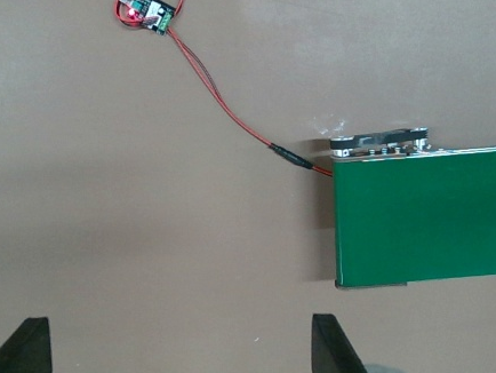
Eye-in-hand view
forward fingertip travel left to the small circuit board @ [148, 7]	37.6 centimetres
jaw alignment to the small circuit board	left: 6.5 centimetres; up: 20.8 centimetres
